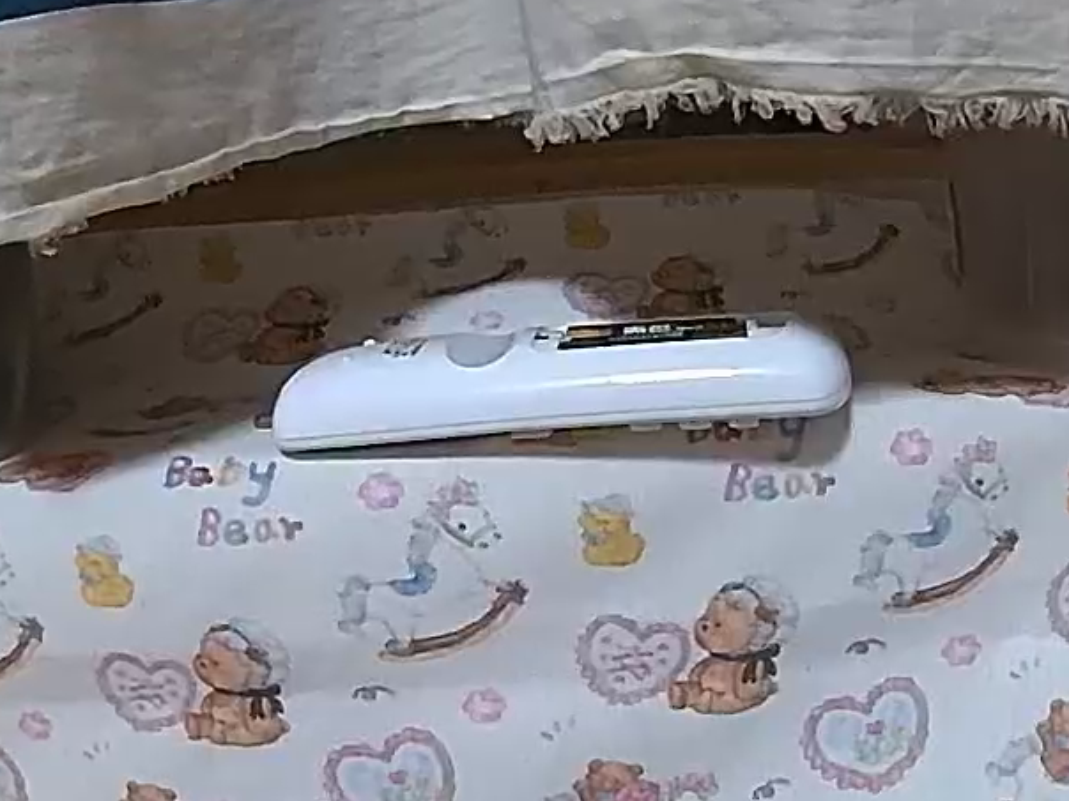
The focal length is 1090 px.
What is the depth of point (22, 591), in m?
0.251
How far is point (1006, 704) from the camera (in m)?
0.298
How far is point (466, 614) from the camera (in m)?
0.270
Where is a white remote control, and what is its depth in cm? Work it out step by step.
Location: (705, 365)
Edge pixels: (276, 400), (846, 358)
Span in pixels = √((846 − 276)² + (400 − 358)²) = 572 px
True span ≈ 13.9 cm
Distance from the camera = focal length × true span / span in pixels = 1090 × 13.9 / 572 = 26.5 cm
